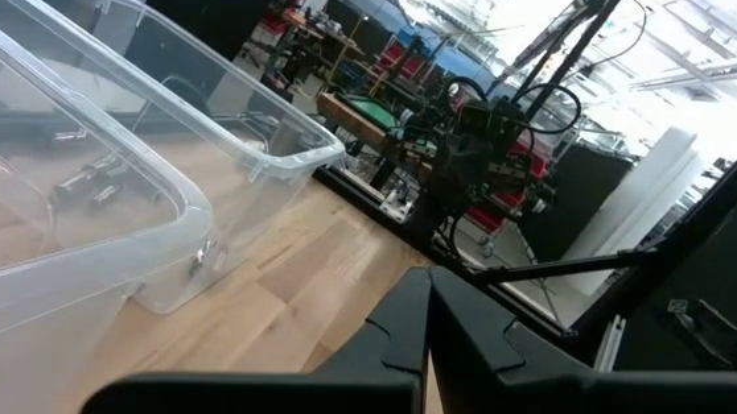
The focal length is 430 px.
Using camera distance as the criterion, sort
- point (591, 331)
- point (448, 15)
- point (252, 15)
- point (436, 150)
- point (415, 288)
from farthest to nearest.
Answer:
point (448, 15) → point (252, 15) → point (591, 331) → point (436, 150) → point (415, 288)

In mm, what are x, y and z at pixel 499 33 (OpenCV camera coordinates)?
(1549, -2044, 4968)

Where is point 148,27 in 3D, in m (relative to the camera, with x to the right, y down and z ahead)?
(-0.218, -0.179, 0.437)

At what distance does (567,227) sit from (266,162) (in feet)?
16.077

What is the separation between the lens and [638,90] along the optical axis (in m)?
4.548

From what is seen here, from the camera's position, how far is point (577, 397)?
0.037 metres

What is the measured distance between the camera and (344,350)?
0.212 feet

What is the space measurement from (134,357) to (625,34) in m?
5.410

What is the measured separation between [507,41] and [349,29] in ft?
6.318

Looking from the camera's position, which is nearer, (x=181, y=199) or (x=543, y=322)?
(x=181, y=199)

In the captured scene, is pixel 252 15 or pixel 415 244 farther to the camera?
pixel 252 15

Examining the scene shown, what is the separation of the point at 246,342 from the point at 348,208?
1.364 ft

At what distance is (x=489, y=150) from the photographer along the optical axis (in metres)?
0.577

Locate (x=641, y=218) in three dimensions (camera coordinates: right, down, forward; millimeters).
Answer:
(2820, 116, 4244)

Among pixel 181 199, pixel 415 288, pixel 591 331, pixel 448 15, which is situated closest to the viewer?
pixel 415 288

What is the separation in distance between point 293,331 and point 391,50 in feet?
17.029

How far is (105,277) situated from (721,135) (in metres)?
5.346

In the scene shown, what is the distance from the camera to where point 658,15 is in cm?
405.5

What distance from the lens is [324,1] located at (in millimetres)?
5388

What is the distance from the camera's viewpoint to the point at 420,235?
30.18 inches

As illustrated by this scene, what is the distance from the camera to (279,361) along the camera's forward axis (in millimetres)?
343

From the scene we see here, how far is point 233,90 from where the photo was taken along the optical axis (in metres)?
0.452

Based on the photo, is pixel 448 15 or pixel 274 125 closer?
pixel 274 125
